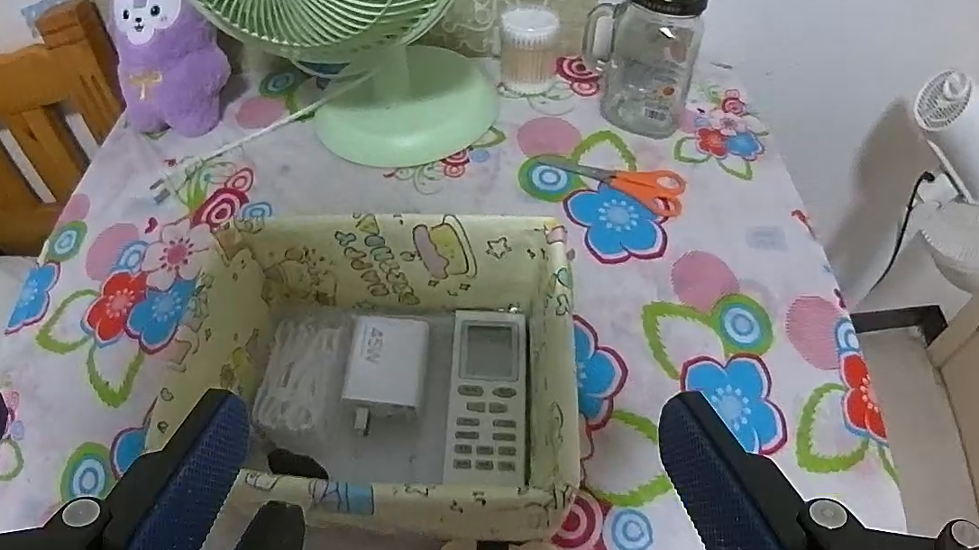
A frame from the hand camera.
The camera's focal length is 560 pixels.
Side to side, the width of the white charger is about 44 millimeters.
Measured in 3D, the distance from the white charger near (384, 366) to the purple plush near (174, 68) is 366 millimeters.
Along the camera's viewing axis, the flowered cloth is 363 millimeters out.
In the comparison between the purple plush and the white charger, the closer to the camera is the white charger.
